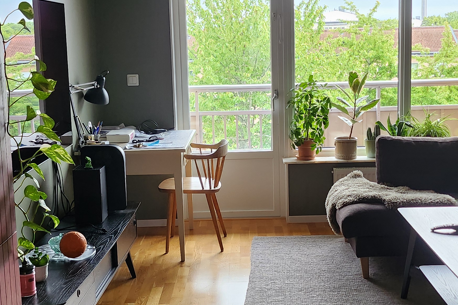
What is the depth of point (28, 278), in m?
2.93
